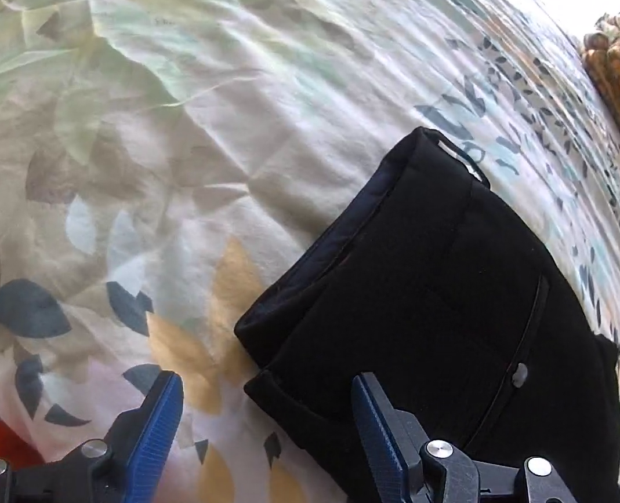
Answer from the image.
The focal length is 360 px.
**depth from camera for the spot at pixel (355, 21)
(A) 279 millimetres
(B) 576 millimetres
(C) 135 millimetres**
(A) 279 millimetres

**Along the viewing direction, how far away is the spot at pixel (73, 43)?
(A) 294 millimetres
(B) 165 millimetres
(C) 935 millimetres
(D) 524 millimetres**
(B) 165 millimetres

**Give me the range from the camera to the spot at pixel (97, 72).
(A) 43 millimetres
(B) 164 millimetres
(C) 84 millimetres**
(B) 164 millimetres

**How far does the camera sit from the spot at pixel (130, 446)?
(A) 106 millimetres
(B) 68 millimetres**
(B) 68 millimetres

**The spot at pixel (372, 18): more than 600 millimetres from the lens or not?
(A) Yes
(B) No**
(B) No

